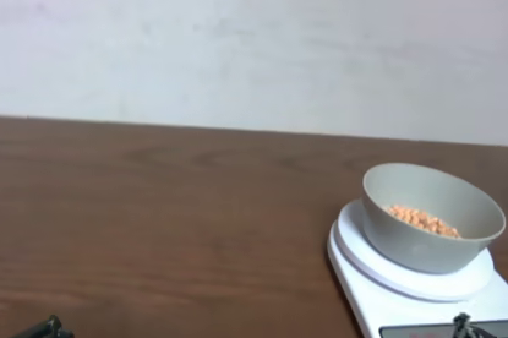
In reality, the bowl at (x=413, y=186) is 9.8cm wide.
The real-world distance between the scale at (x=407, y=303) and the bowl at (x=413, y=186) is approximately 12.7cm.
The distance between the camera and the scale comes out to 31.2cm.
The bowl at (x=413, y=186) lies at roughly 38.8cm from the camera.
